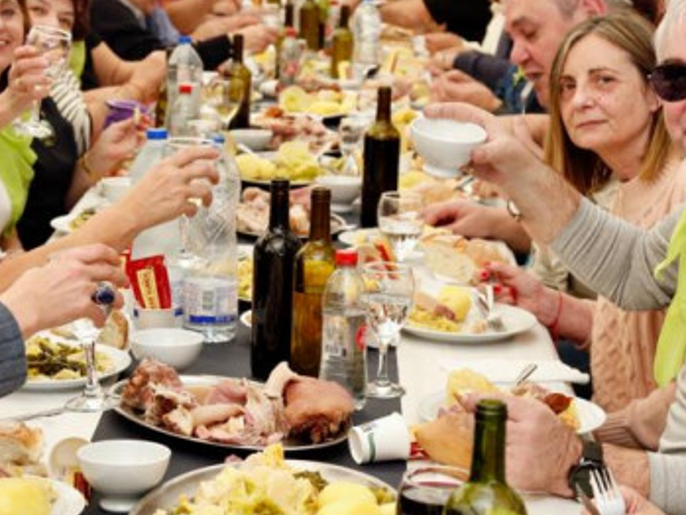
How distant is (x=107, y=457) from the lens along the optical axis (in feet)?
6.56

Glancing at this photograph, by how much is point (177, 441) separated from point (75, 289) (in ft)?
1.07

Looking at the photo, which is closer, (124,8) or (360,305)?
(360,305)

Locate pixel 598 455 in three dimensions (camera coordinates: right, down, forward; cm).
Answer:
(37, 29, 219)

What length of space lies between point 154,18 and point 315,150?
2.37 m

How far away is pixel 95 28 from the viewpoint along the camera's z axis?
20.2 ft

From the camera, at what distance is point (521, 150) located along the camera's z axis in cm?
302

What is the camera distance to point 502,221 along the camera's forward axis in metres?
3.82

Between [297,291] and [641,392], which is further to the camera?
[641,392]

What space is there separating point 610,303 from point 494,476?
174 centimetres

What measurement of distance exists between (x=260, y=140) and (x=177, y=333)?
215 cm

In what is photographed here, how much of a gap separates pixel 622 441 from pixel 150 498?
1245mm

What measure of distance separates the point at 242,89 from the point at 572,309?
5.80 ft

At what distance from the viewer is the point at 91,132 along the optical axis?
4801mm

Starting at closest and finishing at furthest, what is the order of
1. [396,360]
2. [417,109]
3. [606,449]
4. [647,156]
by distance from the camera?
1. [606,449]
2. [396,360]
3. [647,156]
4. [417,109]

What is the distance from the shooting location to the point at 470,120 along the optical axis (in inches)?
139

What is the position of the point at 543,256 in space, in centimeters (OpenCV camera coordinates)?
(53, 0, 393)

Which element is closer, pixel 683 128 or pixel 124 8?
pixel 683 128

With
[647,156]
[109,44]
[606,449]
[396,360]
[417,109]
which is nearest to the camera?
[606,449]

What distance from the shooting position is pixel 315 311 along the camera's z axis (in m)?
2.54

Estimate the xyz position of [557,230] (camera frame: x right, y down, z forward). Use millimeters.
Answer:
(440, -55, 3067)

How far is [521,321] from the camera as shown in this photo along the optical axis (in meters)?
3.01

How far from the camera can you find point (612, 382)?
324 cm
